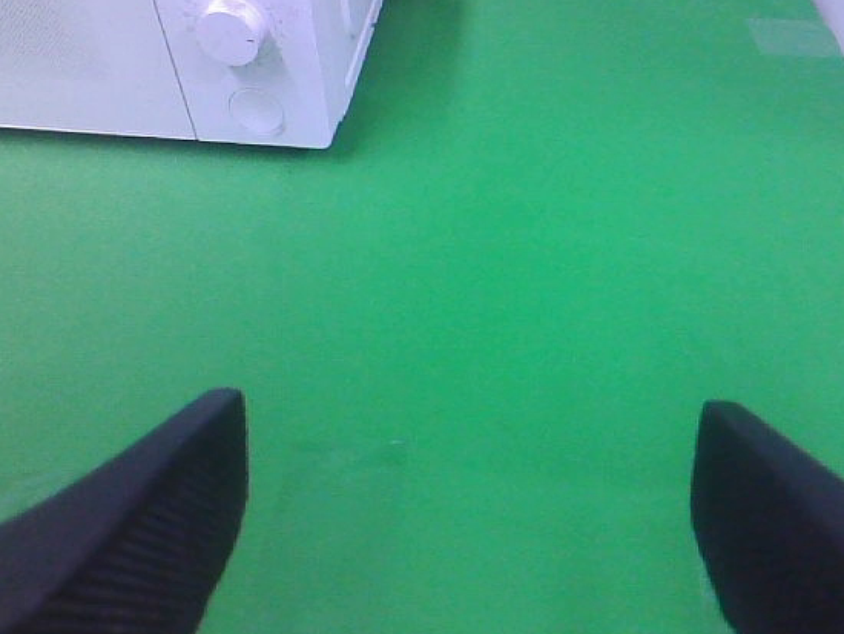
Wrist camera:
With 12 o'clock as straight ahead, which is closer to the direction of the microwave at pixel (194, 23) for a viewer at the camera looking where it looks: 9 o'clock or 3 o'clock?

9 o'clock.

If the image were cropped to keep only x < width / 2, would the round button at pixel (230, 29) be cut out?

No.

